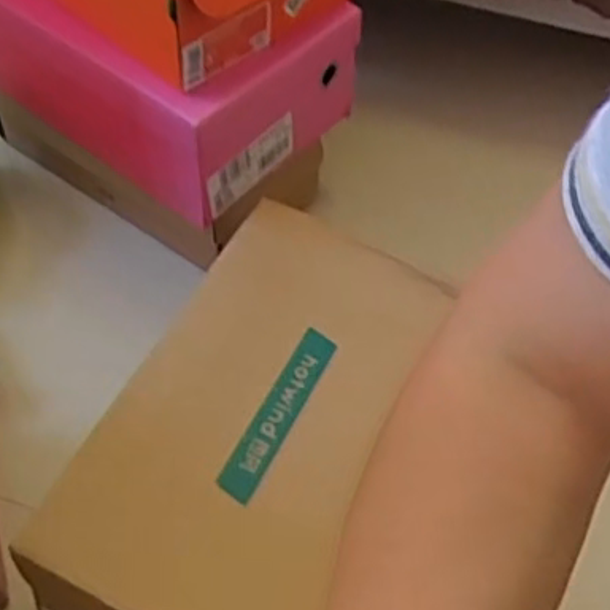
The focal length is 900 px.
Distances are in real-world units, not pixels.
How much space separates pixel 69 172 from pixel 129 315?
15.7 cm

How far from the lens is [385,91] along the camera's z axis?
3.156ft

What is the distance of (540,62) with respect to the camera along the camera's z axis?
983mm

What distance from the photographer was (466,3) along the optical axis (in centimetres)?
90.5

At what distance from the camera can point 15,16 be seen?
0.715 m

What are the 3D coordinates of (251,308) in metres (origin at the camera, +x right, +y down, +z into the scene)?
(-0.039, 0.003, 0.656)

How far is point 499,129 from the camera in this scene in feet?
3.299

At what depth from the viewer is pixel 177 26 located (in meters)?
0.606

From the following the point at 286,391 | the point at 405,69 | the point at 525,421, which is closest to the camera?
the point at 525,421

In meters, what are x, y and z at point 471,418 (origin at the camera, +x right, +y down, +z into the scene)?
(0.054, 0.037, 0.294)

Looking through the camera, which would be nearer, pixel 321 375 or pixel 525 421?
pixel 525 421

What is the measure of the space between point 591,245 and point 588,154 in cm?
2.9

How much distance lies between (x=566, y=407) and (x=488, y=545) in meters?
0.051

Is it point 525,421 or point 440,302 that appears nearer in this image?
point 525,421

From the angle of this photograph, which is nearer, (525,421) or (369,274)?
(525,421)

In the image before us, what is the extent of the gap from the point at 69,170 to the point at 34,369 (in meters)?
0.201

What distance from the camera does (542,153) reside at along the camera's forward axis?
1.016 m

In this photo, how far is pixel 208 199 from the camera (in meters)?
0.699

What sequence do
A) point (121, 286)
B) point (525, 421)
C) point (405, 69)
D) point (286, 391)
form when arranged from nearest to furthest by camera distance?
point (525, 421) → point (286, 391) → point (121, 286) → point (405, 69)

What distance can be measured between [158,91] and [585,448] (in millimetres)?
450

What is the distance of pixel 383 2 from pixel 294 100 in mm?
245

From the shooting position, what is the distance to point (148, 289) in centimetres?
83.7

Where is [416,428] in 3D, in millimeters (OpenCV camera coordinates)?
(37, 41, 302)
